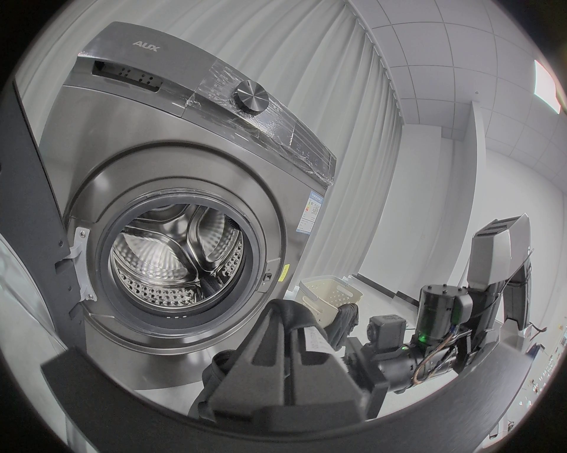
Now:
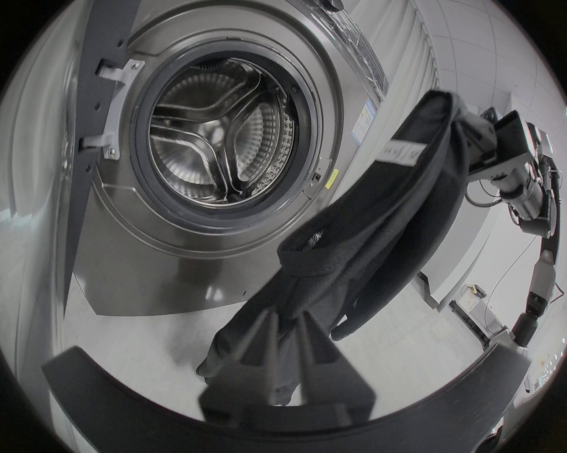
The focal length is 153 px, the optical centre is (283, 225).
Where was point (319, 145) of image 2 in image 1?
[263, 253]
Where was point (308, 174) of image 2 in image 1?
[257, 279]
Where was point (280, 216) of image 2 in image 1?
[239, 313]
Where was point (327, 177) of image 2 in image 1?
[279, 273]
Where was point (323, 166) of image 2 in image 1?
[273, 266]
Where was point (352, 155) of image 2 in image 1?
[302, 245]
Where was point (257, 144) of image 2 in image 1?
[220, 231]
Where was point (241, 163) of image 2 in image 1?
[207, 244]
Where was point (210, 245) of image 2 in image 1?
[182, 344]
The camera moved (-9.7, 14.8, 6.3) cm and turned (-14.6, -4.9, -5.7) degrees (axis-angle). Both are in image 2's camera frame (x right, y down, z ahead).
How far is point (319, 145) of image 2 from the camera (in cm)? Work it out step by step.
Match in image 1: (263, 253)
Lens distortion: too large to triangulate
Depth by eye: about 31.3 cm
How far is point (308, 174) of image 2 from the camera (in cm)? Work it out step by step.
Match in image 1: (257, 279)
Lens distortion: small
Without the rotation = (257, 279) rotated by (14.6, 4.9, 5.7) degrees = (268, 236)
Parallax in y = 236 - 174 = 62 px
Pixels from centre = 236 - 225 = 11 px
Depth = (focal length * move down - pixels from centre * move ahead) / parallax = (153 * 14.8 - 11 * 6.3) / 62 = (2264.4 - 69.3) / 62 = 2195.1 / 62 = 35.4 cm
